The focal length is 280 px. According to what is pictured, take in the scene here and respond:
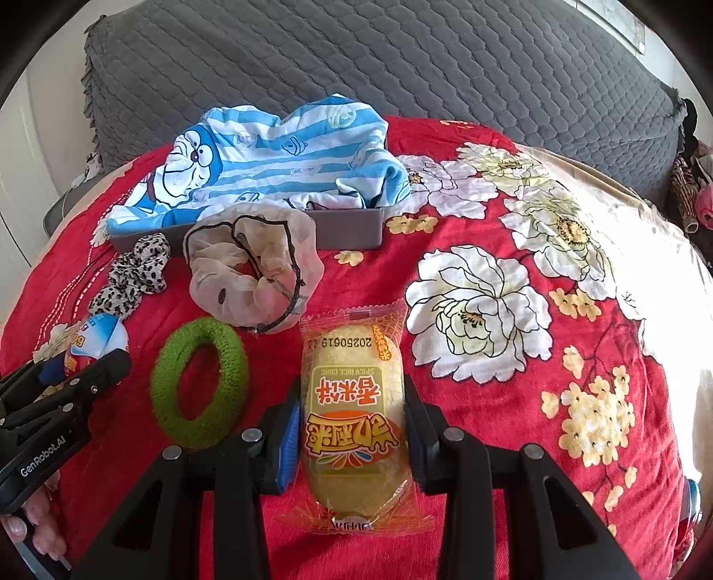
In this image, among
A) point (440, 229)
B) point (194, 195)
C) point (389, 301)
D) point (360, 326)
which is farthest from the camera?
point (194, 195)

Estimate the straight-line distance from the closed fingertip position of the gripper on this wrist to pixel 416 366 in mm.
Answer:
40

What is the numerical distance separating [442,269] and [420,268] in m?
0.016

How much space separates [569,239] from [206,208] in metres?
0.337

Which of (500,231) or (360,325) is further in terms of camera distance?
(500,231)

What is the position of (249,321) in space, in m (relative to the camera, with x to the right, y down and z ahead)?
(-0.059, 0.005, 0.147)

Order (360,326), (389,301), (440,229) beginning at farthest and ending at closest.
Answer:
(440,229), (389,301), (360,326)

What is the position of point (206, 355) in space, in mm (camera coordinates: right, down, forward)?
(-96, 28, 157)

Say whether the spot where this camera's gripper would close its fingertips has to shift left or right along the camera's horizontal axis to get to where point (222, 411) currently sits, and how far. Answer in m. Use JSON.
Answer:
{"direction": "left", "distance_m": 0.069}

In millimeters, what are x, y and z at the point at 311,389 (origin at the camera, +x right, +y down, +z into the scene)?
(-16, 29, 99)

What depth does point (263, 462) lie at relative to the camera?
6.8 centimetres

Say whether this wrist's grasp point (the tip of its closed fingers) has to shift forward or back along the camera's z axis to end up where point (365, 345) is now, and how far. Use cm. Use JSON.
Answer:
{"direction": "back", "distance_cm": 2.1}

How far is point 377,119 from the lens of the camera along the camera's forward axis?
287 mm

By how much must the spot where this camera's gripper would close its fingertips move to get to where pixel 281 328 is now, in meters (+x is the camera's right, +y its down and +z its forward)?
(-0.042, -0.027, 0.021)

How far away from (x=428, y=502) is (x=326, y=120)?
38.6 cm

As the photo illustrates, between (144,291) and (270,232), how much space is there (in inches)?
5.28

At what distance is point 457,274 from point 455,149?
0.261m

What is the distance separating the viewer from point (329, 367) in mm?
103

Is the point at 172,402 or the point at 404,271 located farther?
the point at 404,271

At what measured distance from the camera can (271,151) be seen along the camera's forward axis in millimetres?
329

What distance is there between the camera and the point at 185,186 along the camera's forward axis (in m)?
0.302

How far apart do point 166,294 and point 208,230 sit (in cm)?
8.4

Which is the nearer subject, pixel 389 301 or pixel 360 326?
pixel 360 326

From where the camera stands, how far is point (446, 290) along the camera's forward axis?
174 mm

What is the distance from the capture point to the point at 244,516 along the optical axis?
0.045m

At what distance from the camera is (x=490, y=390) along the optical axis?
132mm

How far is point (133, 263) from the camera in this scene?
183 millimetres
